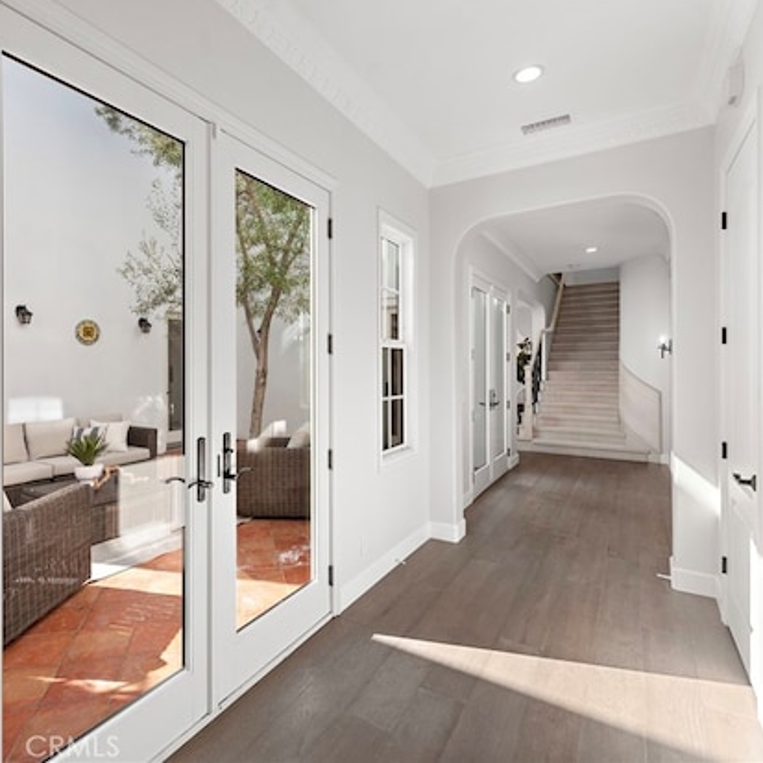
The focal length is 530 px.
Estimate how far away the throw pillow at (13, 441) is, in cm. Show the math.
Opposite edges: (13, 423), (15, 463)
Real size: about 11.3 cm
Size in pixels = sqrt((15 - 13)^2 + (463 - 423)^2) = 40 px
Depth = focal length * real size / size in pixels = 530 * 11.3 / 40 = 149.7 cm
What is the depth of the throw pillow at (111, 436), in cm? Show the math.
Opposite edges: (90, 425), (129, 425)
Real size: about 13.4 cm
Size in pixels = 129 - 90 = 39 px
Depth = focal length * real size / size in pixels = 530 * 13.4 / 39 = 182.1 cm
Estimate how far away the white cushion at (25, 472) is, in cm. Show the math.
Opposite edges: (3, 476), (51, 467)
Real size: about 14.6 cm
Size in pixels = sqrt((51 - 3)^2 + (476 - 467)^2) = 49 px
Depth = focal length * real size / size in pixels = 530 * 14.6 / 49 = 157.9 cm
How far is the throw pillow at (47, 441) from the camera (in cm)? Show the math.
Opposite edges: (24, 425), (76, 425)
Real size: about 16.2 cm
Size in pixels = 76 - 24 = 52 px
Depth = focal length * real size / size in pixels = 530 * 16.2 / 52 = 165.1 cm
